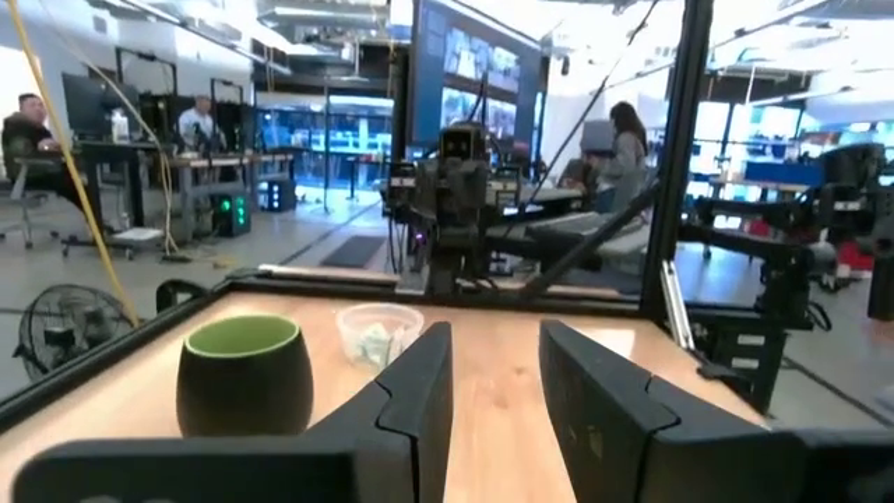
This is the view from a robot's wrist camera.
Q: The mug at pixel (243, 375): left or right of the hand?
A: left
Q: Estimate how much forward motion is left before the fingertips draw level with the mug at pixel (243, 375).
A: 178 mm
